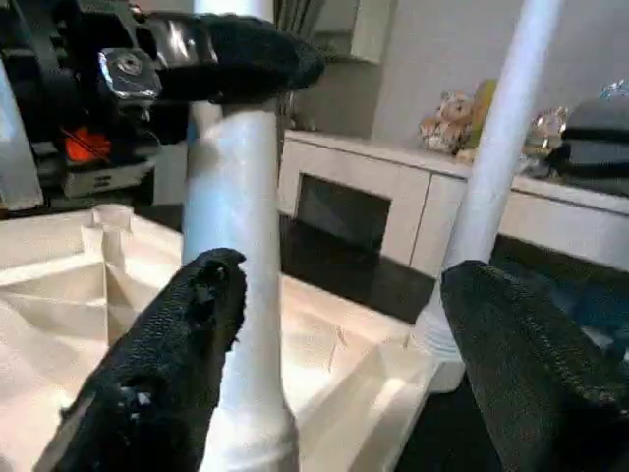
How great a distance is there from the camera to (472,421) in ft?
1.082

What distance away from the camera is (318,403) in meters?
0.295

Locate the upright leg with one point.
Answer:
(495, 167)
